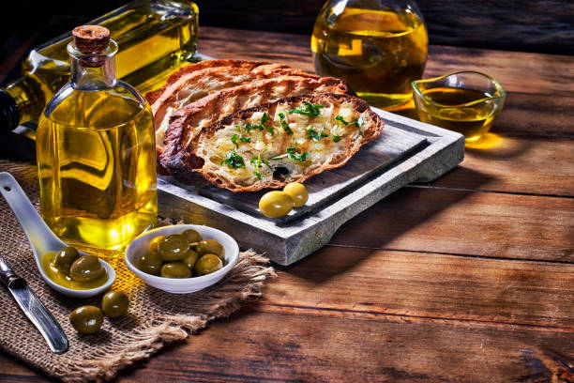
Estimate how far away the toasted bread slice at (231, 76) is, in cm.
136.0
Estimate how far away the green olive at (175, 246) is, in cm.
113.0
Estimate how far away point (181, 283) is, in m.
1.141
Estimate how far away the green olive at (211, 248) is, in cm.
114.5
